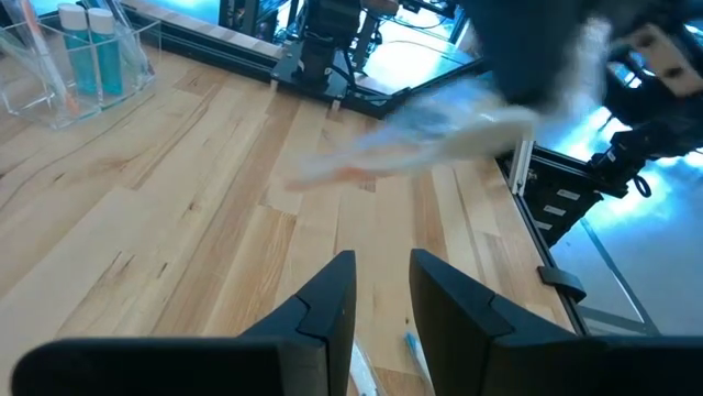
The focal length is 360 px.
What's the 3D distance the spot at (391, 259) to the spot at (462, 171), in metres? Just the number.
0.265
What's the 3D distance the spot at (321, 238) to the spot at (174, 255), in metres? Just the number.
0.138
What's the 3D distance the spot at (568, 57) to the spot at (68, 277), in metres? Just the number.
0.330
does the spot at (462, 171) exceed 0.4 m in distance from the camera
Yes
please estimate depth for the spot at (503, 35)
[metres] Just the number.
0.098
